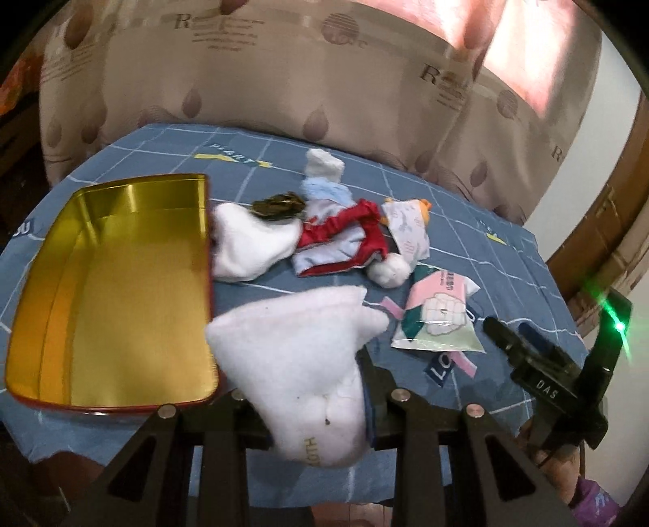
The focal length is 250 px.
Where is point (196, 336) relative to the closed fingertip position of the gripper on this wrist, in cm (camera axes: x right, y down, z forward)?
(-9.4, 0.8, 4.1)

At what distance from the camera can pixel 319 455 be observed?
6.9cm

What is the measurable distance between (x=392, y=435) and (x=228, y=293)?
0.182 metres

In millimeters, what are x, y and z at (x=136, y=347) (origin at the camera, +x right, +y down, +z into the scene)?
(-142, 52, 150)

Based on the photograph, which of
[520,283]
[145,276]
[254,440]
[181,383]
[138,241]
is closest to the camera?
[254,440]

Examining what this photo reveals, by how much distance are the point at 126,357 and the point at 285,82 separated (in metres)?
0.510

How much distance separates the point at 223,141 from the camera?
40.7cm

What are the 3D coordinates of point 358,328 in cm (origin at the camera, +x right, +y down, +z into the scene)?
(1.4, 1.7, 8.5)

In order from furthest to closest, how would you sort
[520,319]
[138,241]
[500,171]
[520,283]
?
[500,171]
[520,283]
[520,319]
[138,241]

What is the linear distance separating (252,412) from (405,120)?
0.581 meters

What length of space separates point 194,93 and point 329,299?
57.8cm

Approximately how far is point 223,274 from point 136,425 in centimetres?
14.5

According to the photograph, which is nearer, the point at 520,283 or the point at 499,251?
the point at 520,283

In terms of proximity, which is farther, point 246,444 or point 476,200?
point 476,200

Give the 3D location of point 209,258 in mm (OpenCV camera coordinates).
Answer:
(-83, -16, 174)

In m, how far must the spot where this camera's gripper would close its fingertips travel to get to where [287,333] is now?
0.058

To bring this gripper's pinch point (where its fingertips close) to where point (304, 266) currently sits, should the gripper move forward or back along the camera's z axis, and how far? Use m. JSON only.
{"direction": "forward", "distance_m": 0.110}

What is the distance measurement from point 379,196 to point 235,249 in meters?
0.300

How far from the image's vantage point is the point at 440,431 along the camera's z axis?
0.200 ft

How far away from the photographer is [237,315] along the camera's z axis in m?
0.078

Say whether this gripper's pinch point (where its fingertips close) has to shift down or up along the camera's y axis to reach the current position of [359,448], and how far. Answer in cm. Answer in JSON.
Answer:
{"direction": "down", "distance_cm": 2.5}

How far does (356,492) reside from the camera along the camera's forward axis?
0.415 ft

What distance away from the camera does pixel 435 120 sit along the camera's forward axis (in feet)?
1.366

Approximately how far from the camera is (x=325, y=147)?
494 mm

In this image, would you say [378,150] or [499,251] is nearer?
[499,251]

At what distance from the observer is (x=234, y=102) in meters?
0.402

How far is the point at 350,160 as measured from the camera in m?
0.484
